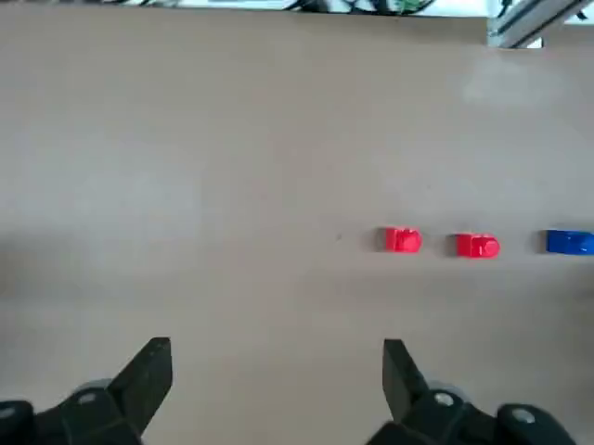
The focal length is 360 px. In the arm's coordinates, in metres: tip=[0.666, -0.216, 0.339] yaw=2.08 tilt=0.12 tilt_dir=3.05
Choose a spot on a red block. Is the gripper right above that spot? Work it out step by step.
Red block: pixel (473, 245)
Where the gripper would land: (279, 257)
Error right in the image: about 0.267 m
Error up in the image: about 0.018 m
Image right, in the arm's axes = (cos(yaw), sin(yaw)) = (cos(2.08), sin(2.08)) = (-0.487, 0.873)
Image up, in the arm's axes = (-sin(yaw), cos(yaw)) = (-0.873, -0.487)
Move = error right * image right + error up * image up = 0.267 * (-0.487, 0.873) + 0.018 * (-0.873, -0.487) = (-0.146, 0.224) m
Goal = tip + move = (0.666, -0.216) + (-0.146, 0.224) = (0.520, 0.008) m
Distance to move = sqrt((-0.146)^2 + 0.224^2) = 0.267 m
Lined up (within 0.02 m)? 0.267 >= 0.02, so no
